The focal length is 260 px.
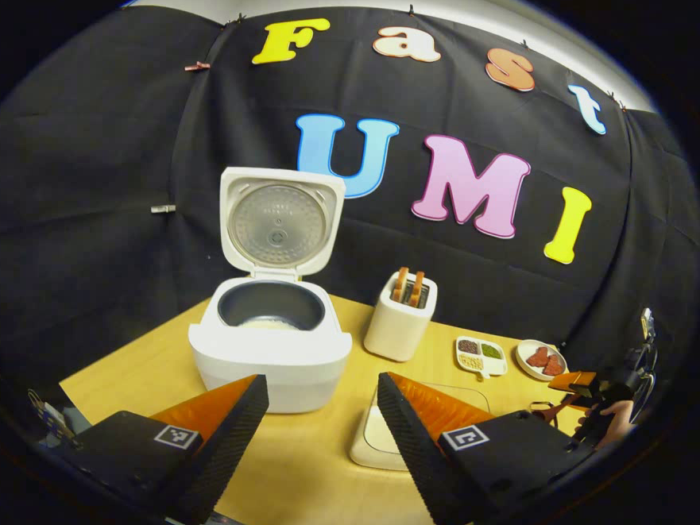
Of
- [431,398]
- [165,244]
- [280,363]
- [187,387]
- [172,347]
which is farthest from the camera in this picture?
[165,244]

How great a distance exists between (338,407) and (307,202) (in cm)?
45.2

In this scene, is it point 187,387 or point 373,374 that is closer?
point 187,387

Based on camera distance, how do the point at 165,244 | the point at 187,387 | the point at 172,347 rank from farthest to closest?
1. the point at 165,244
2. the point at 172,347
3. the point at 187,387

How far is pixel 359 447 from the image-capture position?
29.4cm

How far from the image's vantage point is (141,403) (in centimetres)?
26.9

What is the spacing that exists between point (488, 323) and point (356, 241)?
584mm

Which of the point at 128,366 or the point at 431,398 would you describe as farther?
the point at 128,366

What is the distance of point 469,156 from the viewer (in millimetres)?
654

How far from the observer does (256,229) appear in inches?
18.98

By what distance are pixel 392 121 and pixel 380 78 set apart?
0.636 ft

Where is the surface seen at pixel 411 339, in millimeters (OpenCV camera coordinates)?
(140, 193, 533)

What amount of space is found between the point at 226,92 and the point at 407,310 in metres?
1.004

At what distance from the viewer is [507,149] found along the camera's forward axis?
610 mm

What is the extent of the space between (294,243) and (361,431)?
17.04 inches

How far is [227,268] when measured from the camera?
0.911 meters

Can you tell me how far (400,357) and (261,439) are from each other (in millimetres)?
367

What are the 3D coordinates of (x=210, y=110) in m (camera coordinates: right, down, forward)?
(-0.503, -0.664, 0.687)

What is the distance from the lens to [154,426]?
0.056 meters

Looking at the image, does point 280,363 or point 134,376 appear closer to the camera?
point 280,363

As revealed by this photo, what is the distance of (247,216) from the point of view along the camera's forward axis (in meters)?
0.461

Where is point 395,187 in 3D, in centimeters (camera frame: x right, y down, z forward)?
(14.2, -25.9, 73.6)

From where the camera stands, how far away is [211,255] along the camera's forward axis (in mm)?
890
